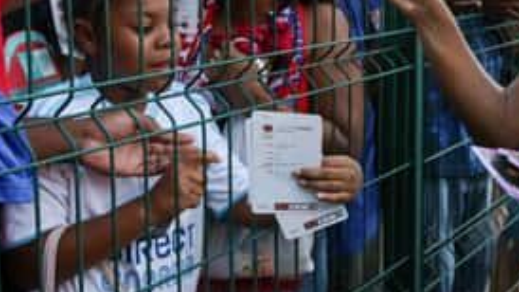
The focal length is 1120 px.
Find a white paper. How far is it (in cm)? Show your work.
Location: (283, 160)
Edge pixels: (277, 211), (286, 112)
Span in the image = sqrt((286 - 277)**2 + (211 - 112)**2) = 99 px
True span ~ 16.2 cm
Depth = focal length * true span / span in the image = 1120 * 16.2 / 99 = 183.3 cm
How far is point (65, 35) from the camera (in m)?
1.914
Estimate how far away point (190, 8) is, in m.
1.808
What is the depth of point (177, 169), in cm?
164.9
